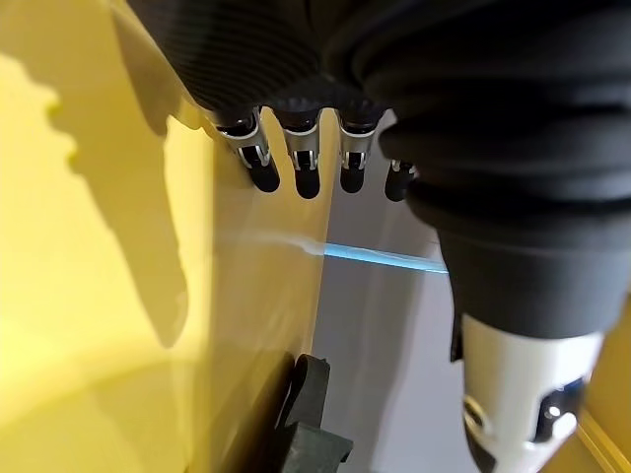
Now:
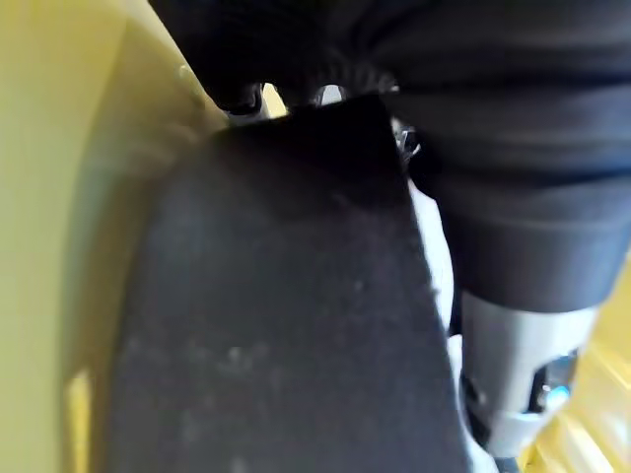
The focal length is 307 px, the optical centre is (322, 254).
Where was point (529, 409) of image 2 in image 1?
on the gripper
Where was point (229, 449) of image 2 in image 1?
out of view
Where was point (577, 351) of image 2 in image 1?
on the gripper
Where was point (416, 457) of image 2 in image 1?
out of view
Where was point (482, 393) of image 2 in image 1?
on the gripper
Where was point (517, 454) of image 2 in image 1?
out of view
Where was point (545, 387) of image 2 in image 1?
on the gripper
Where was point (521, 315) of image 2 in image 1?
on the gripper
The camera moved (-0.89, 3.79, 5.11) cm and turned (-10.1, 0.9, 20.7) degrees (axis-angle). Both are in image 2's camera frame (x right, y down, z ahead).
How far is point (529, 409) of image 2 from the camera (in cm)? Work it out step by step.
Same point in image 1: it moves with the camera, so can't triangulate
Estimated depth: about 7.6 cm
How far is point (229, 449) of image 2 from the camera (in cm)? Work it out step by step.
Same point in image 1: out of view, so can't triangulate
Estimated depth: about 6.8 cm
